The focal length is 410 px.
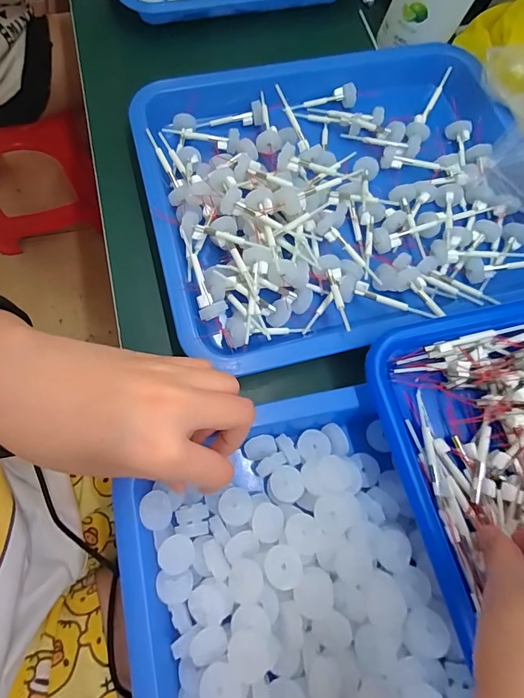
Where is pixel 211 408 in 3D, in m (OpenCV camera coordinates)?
(-0.029, 0.027, 0.216)

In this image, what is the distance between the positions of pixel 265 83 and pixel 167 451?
1.086 feet

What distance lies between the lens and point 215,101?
0.341m

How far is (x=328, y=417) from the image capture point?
11.70 inches

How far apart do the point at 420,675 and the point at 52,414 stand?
238 mm

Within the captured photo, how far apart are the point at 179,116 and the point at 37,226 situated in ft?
2.651

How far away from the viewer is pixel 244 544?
0.853ft

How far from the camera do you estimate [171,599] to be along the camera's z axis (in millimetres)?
247

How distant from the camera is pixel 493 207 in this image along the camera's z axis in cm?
36.6

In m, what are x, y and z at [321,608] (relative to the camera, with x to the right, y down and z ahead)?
(0.027, 0.137, 0.256)

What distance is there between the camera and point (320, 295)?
32.8 cm

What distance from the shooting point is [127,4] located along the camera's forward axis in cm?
32.7

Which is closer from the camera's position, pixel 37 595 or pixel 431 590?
pixel 431 590

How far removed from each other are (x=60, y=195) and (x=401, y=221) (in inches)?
45.56

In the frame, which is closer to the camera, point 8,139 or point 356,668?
point 356,668

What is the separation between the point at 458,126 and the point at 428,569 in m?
0.356

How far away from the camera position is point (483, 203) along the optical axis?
36.6 centimetres

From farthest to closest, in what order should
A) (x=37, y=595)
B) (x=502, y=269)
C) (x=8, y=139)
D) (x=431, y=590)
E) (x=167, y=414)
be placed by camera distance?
1. (x=8, y=139)
2. (x=37, y=595)
3. (x=502, y=269)
4. (x=431, y=590)
5. (x=167, y=414)

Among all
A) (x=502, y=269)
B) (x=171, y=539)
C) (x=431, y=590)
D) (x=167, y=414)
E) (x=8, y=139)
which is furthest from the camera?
(x=8, y=139)

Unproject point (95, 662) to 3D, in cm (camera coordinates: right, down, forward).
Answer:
(-15.0, 26.2, 37.9)

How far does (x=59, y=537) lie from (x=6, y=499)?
0.075m

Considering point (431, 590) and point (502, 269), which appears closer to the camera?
point (431, 590)

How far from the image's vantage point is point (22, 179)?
3.473ft
